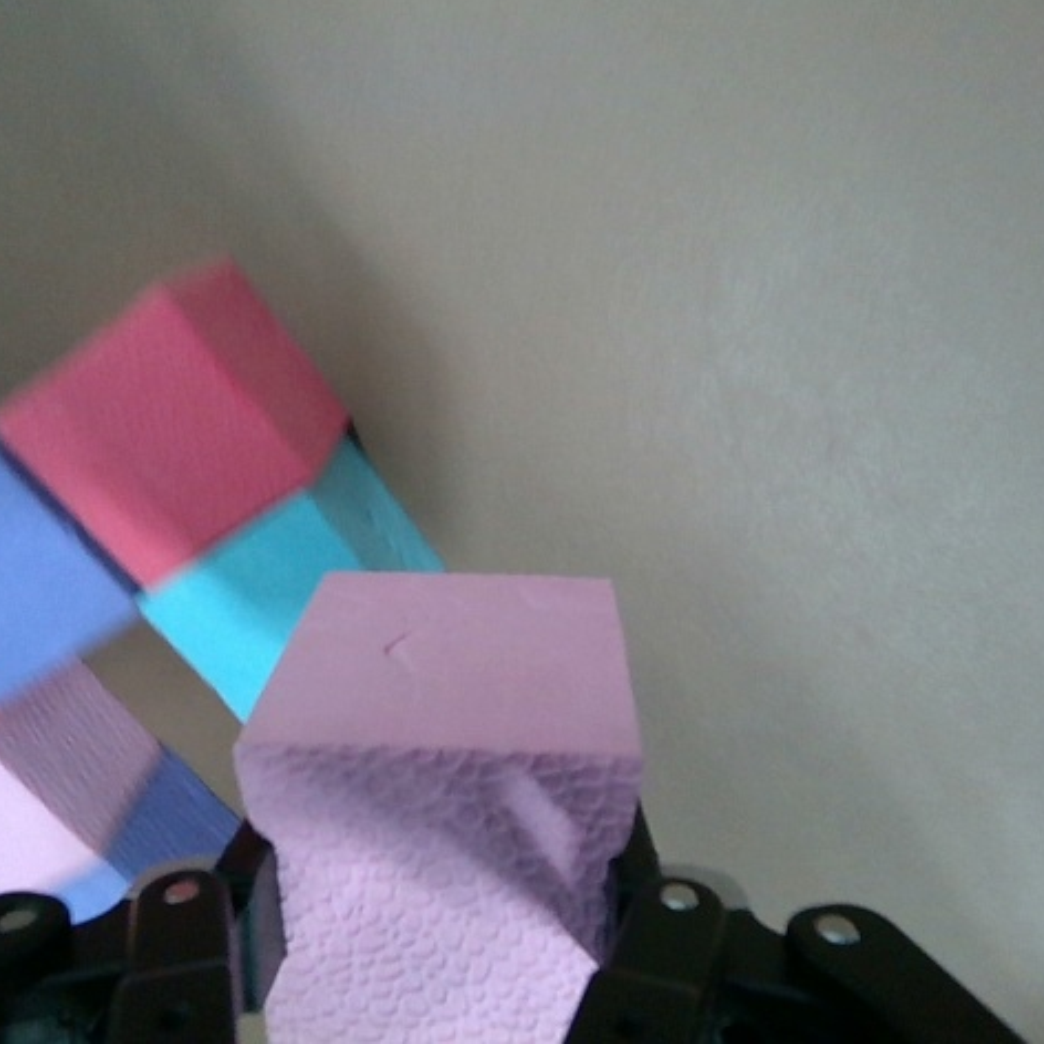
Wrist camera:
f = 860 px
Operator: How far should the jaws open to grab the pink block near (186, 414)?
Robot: It's about 7.7 cm across.
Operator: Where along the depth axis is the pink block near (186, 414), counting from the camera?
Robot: The depth is 21.5 cm.
